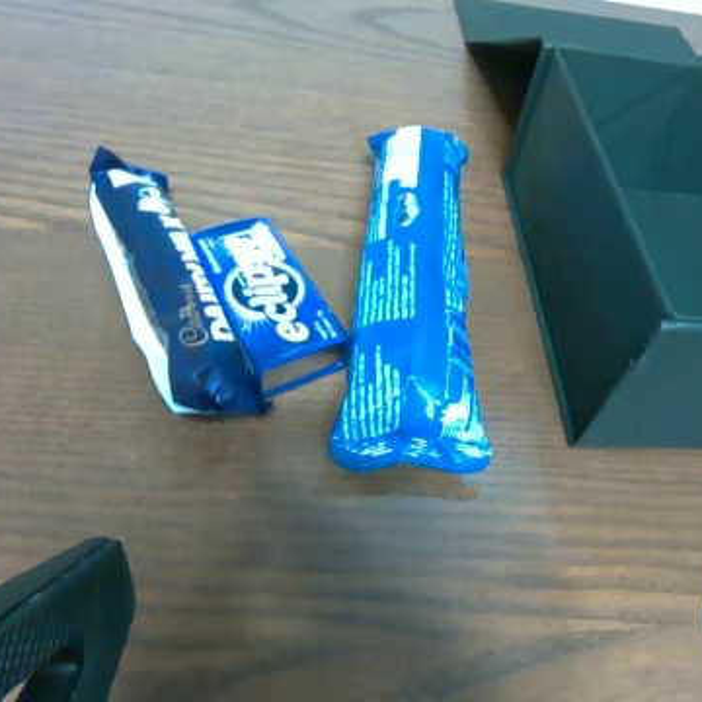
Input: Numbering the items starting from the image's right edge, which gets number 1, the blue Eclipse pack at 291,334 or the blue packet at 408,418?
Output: the blue packet
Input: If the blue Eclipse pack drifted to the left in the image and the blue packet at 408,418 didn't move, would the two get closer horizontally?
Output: no
